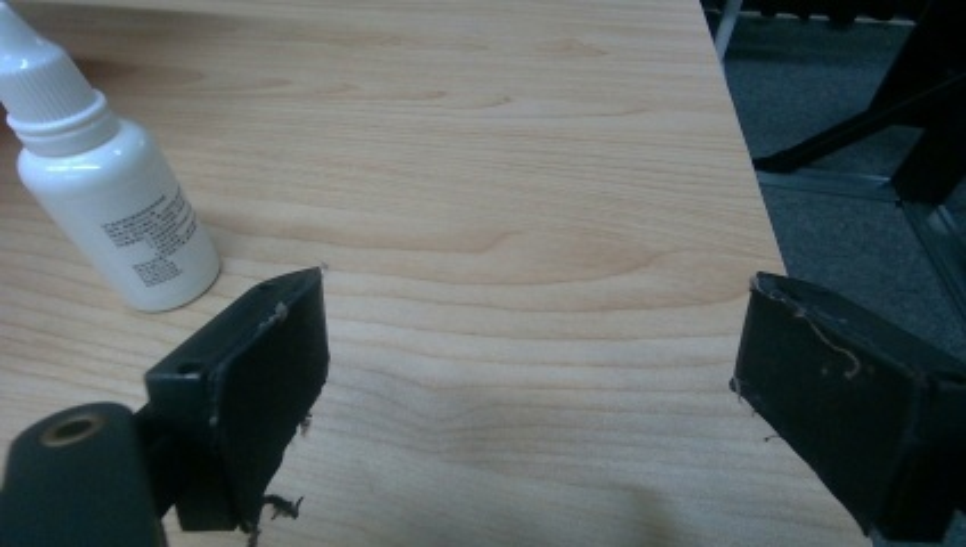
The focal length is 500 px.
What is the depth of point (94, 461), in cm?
5.2
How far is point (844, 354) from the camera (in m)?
0.068
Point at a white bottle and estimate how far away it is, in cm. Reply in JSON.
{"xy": [92, 165], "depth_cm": 12.0}
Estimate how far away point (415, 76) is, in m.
0.264
